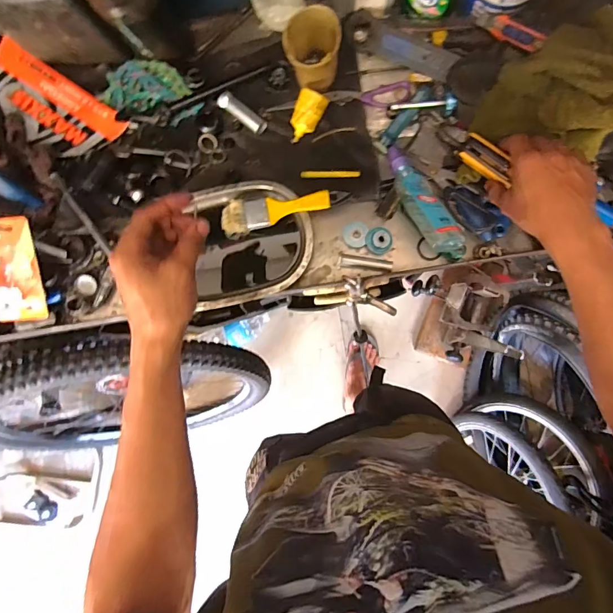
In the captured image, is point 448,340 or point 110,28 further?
point 448,340

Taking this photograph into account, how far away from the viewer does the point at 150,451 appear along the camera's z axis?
37.7cm

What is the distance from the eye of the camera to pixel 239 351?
3.719 ft

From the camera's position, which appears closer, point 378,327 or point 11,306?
point 11,306

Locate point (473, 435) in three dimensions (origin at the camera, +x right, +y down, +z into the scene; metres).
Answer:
(0.499, 0.376, 1.182)

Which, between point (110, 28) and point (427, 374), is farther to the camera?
point (427, 374)

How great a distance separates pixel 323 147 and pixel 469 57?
0.230 metres

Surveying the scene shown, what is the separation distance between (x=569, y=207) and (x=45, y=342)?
3.012ft

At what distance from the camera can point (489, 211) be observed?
0.491 metres

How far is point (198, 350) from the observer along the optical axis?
914mm

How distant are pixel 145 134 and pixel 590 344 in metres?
0.612

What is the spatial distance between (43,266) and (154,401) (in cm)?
31.1

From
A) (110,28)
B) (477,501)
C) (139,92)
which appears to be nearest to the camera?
(477,501)

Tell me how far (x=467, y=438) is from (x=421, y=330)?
0.351 metres

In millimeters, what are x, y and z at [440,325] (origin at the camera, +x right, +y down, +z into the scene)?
(443, 58, 1283)

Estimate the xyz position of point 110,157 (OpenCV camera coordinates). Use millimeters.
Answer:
(-262, -204, 558)

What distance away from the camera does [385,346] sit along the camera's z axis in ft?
4.552

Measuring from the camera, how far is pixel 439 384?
135.3cm

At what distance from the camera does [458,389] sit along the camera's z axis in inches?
52.22

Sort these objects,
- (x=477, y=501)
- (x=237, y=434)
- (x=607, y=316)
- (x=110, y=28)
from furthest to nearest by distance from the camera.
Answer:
1. (x=237, y=434)
2. (x=110, y=28)
3. (x=607, y=316)
4. (x=477, y=501)

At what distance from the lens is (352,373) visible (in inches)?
52.03

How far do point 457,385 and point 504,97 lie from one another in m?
1.053

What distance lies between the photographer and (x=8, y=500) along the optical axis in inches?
60.50
